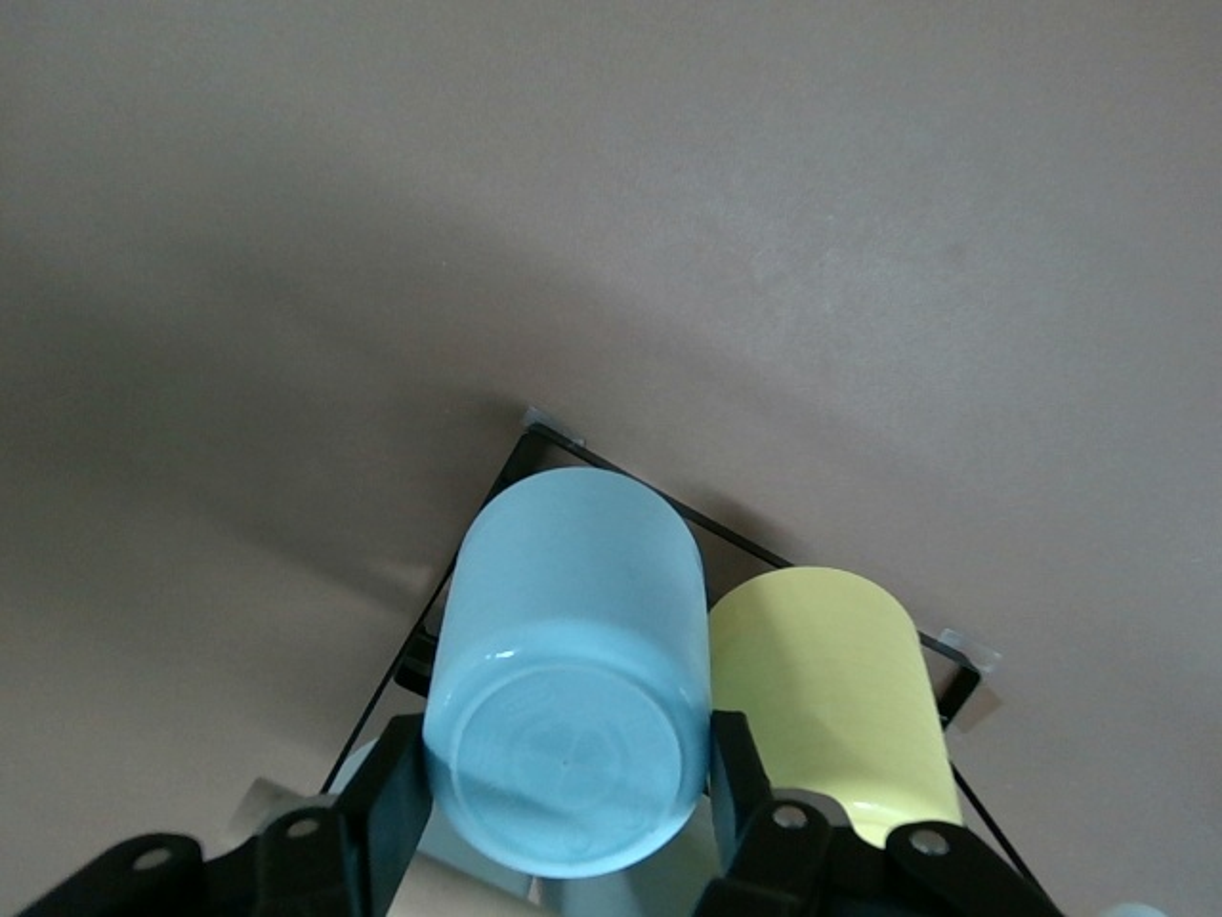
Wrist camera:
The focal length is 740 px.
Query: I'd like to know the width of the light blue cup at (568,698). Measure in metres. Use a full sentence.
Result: From the image, the width of the light blue cup at (568,698) is estimated at 0.056 metres.
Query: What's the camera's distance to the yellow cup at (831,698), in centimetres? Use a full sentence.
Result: Measured from the camera, the yellow cup at (831,698) is 20.1 centimetres away.
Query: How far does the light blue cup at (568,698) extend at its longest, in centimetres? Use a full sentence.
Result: Measured end to end, the light blue cup at (568,698) is approximately 10.2 centimetres.
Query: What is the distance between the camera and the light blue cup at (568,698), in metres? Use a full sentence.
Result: The depth of the light blue cup at (568,698) is 0.142 metres.
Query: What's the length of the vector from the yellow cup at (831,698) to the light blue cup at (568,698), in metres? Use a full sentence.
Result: The real-world distance between the yellow cup at (831,698) and the light blue cup at (568,698) is approximately 0.091 metres.
